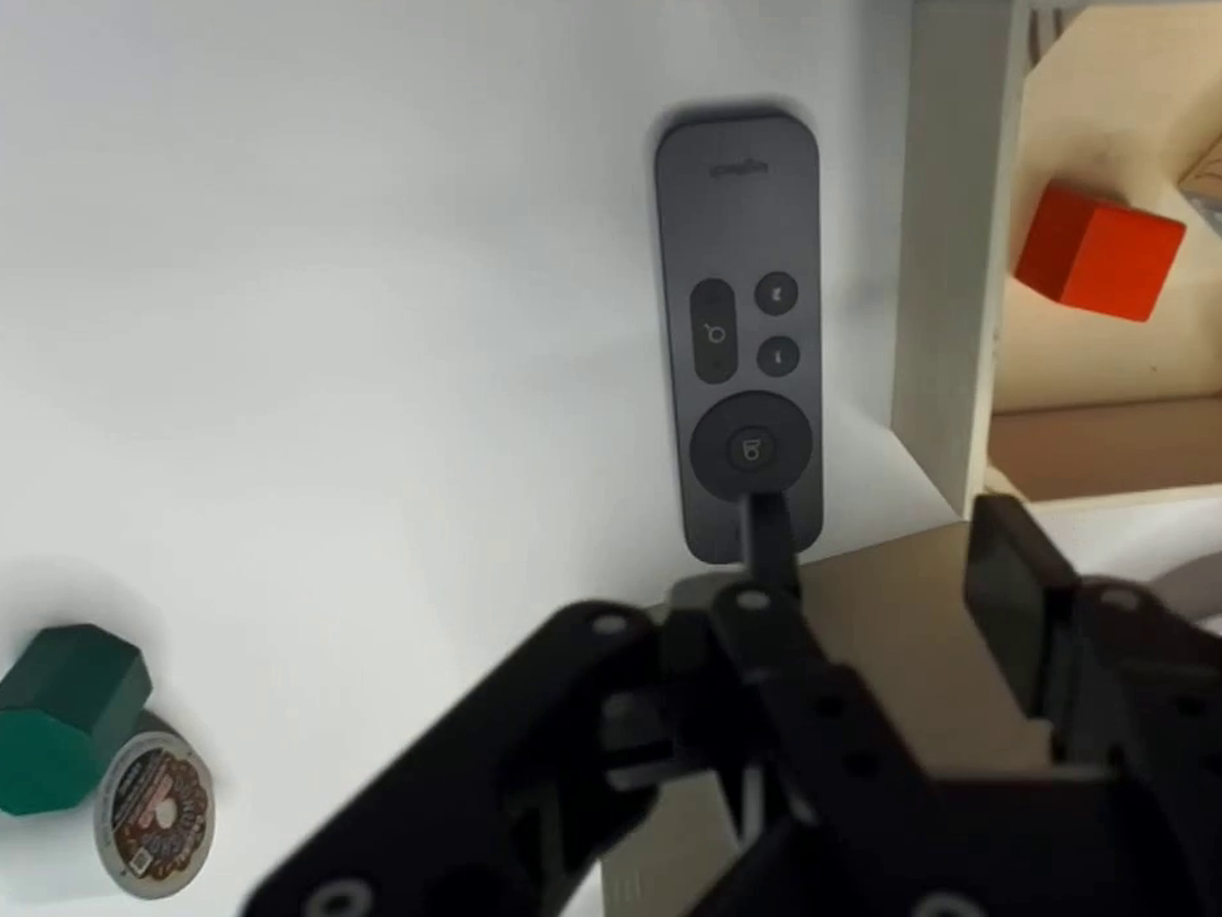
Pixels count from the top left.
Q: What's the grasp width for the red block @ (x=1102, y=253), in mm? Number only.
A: 39
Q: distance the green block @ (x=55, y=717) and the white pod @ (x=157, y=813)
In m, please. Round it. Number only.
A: 0.05
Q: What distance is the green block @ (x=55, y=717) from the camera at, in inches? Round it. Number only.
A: 10
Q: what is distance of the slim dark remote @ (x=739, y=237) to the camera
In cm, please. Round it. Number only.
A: 27
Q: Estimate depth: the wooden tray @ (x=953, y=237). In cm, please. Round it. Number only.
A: 25
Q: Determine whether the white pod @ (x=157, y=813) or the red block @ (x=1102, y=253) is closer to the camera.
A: red block
